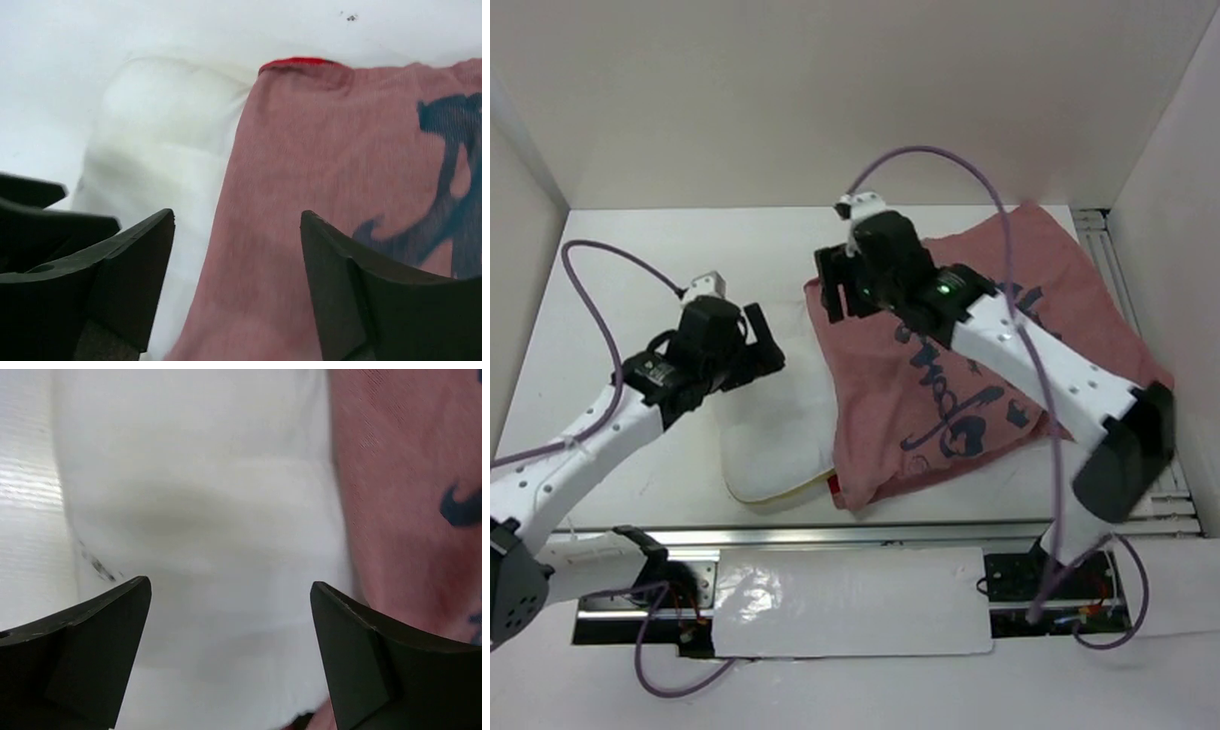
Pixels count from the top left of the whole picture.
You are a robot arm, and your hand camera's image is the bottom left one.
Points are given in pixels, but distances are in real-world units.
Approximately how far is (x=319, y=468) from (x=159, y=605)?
15.2cm

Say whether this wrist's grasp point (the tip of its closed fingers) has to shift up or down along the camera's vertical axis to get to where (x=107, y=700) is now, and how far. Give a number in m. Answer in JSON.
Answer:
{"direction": "down", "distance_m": 0.037}

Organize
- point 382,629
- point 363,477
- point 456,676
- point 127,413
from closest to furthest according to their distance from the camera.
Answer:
point 456,676
point 382,629
point 127,413
point 363,477

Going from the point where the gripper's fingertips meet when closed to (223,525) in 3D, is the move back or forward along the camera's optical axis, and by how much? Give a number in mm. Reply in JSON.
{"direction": "forward", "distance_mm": 51}

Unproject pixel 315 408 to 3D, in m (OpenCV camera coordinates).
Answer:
(0.054, -0.105, 0.213)

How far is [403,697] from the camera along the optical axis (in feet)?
0.21

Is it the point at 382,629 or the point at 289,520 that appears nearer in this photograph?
the point at 382,629

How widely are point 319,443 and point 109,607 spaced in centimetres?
18.4

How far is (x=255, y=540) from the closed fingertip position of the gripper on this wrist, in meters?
0.07

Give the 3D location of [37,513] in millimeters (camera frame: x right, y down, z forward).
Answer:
(-120, -23, 173)

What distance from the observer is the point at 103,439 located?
173 millimetres

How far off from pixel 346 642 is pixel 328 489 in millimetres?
151

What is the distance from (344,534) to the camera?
233 millimetres

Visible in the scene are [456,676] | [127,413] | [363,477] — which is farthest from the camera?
[363,477]

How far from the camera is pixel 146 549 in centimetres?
18.6

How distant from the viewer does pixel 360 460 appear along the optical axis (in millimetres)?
219

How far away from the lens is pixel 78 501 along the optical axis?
0.566 feet

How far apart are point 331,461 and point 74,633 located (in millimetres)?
204

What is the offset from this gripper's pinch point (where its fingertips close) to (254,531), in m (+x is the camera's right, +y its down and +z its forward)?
(0.015, -0.032, 0.059)

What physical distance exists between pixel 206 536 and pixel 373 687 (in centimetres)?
14.0

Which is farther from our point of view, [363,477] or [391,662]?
[363,477]

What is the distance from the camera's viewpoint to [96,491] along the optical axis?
174 mm

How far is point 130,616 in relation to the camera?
12.6cm

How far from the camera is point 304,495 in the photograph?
219mm

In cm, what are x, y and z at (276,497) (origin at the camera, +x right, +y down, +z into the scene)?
(2.5, -3.9, 21.1)

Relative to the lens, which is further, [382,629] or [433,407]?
[433,407]

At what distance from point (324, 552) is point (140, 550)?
0.14 metres
